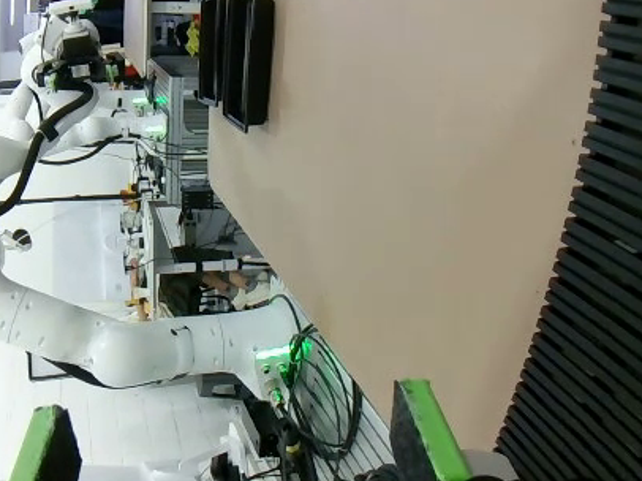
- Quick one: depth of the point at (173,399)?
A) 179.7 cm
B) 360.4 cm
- B
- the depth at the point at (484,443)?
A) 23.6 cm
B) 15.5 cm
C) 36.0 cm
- C
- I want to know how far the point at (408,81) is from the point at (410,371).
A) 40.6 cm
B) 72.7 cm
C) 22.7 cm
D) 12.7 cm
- C
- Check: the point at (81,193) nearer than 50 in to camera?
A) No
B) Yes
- A
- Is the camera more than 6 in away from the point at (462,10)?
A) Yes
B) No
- A
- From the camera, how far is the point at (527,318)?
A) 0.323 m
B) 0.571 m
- A
